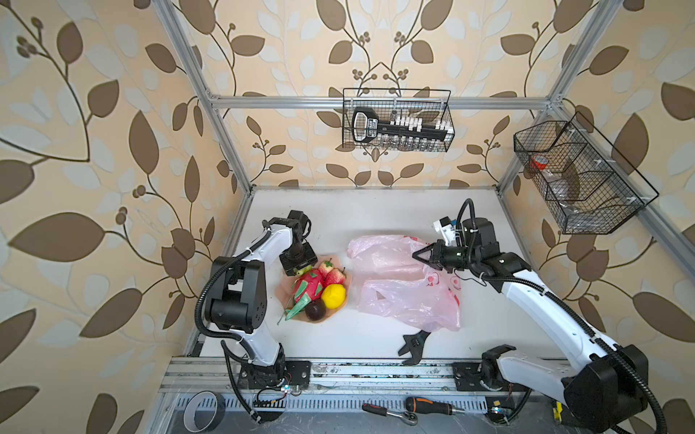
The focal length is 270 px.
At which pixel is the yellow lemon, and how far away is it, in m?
(333, 296), 0.826 m
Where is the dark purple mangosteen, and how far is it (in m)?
(315, 310), 0.784 m
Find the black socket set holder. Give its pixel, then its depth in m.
(367, 127), 0.856 m
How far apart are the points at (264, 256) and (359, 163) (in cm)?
72.7
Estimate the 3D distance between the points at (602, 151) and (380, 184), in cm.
77.1
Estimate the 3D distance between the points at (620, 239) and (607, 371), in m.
0.486
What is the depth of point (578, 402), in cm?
43.0
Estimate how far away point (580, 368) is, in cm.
42.5
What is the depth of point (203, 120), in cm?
93.7
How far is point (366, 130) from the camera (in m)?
0.871
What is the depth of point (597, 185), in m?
0.723
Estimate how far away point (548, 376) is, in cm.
50.6
